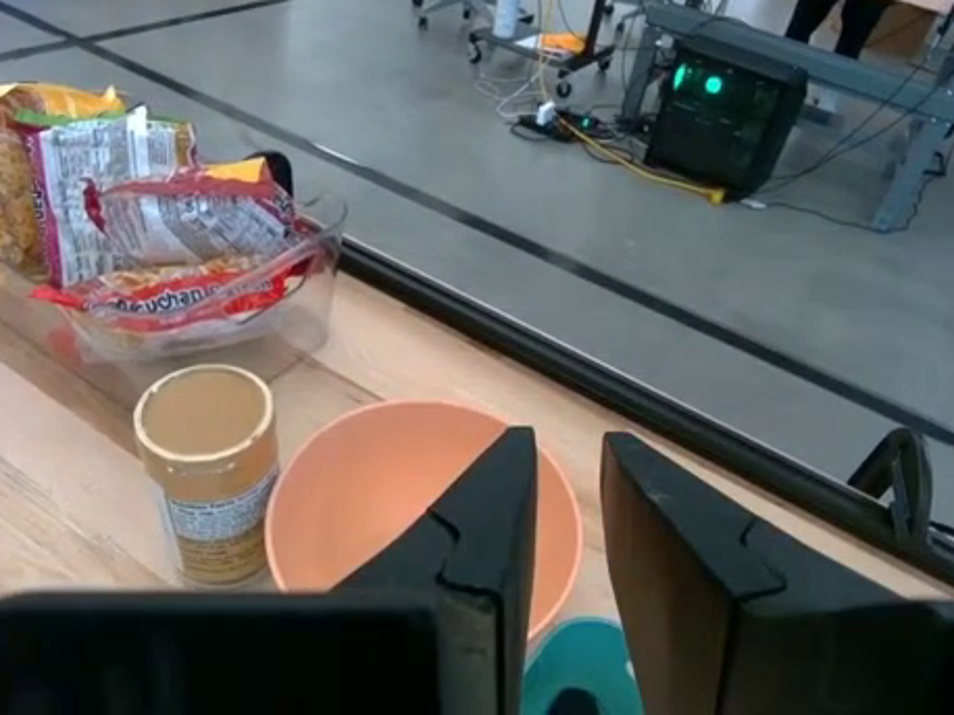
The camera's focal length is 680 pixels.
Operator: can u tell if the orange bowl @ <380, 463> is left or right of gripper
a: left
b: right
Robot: a
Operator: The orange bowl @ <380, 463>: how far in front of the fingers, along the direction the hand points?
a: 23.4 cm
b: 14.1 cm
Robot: a
